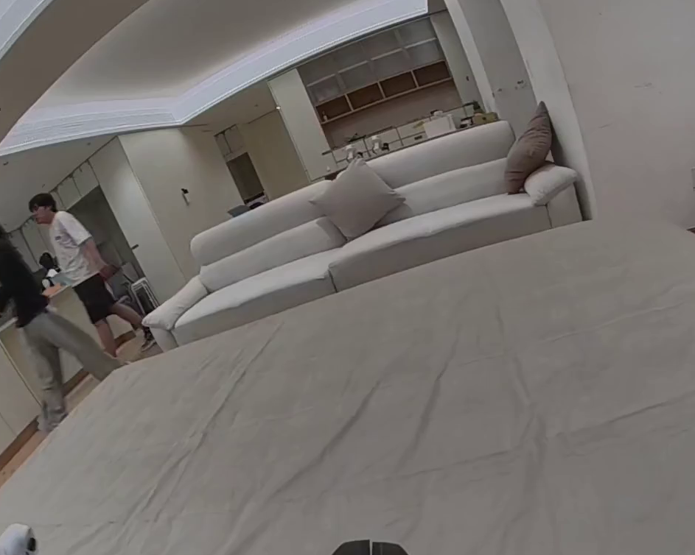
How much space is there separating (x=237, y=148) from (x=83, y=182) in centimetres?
279.8

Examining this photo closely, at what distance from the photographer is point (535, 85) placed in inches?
77.85

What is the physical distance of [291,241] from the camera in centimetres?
276.2

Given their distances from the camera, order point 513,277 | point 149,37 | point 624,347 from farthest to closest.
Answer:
1. point 149,37
2. point 513,277
3. point 624,347

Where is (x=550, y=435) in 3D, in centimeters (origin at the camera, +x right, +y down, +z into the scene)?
(23.3, 17.1, 41.4)

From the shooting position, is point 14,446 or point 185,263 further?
point 185,263

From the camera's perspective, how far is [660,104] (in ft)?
4.708

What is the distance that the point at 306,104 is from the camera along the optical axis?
580.3 centimetres

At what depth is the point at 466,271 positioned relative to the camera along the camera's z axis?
1009 mm

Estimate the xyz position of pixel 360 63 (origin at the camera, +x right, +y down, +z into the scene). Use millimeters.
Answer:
(155, -3024, 5499)

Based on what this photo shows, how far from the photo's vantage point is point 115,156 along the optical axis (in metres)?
4.849

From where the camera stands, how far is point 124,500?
61.2 cm

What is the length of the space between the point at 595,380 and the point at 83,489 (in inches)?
38.63

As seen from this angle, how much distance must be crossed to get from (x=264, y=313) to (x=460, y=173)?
140.8cm

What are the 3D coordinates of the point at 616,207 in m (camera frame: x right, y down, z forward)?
(1.194, -0.372, 1.648)

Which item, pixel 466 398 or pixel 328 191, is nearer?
pixel 466 398

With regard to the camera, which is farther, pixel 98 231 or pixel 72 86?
pixel 98 231

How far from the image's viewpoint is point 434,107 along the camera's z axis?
5.519 m

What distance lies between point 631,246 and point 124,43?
157.37 inches

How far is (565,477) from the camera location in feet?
1.157

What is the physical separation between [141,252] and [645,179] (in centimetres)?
549.4

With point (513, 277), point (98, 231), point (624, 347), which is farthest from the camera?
point (98, 231)

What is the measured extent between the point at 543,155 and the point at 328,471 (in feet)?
6.383
